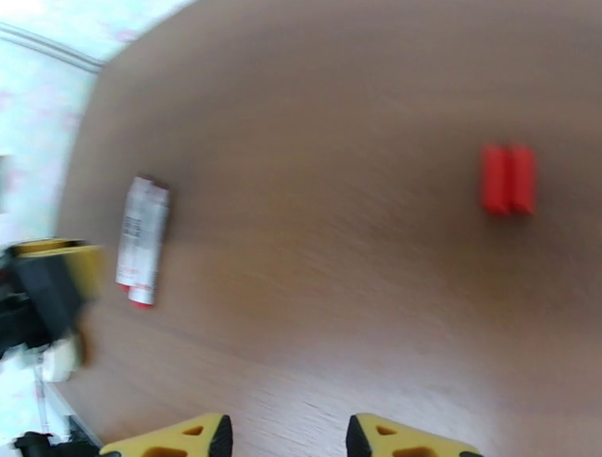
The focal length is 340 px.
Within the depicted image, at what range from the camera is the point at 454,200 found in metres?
0.190

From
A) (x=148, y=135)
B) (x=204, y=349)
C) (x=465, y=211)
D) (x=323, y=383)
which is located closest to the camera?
(x=465, y=211)

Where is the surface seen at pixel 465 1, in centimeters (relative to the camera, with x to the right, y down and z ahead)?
(14.0, -19.9, 20.1)

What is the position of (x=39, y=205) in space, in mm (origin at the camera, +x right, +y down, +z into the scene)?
(-563, -64, 544)

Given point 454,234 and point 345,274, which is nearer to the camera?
point 454,234

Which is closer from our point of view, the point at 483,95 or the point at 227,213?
the point at 483,95

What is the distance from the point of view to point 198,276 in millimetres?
284

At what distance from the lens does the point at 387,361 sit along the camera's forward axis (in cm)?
19.3

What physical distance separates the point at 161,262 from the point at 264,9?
30.5 cm

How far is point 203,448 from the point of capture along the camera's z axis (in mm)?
63

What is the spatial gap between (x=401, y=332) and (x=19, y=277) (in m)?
0.253

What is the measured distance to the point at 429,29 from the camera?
215mm

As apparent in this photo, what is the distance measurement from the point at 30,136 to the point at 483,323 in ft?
2.665

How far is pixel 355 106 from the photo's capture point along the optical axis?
0.236 m

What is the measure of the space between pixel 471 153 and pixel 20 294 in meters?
0.309

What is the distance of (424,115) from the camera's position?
8.18 inches

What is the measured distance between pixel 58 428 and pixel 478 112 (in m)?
0.854

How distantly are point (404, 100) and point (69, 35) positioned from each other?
0.717m

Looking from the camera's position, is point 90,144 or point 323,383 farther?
point 90,144

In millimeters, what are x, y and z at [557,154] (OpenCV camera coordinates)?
(164, -52, 158)

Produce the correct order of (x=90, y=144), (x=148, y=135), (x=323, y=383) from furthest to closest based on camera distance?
(x=90, y=144), (x=148, y=135), (x=323, y=383)

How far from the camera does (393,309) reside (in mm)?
198

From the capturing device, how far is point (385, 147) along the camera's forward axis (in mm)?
219
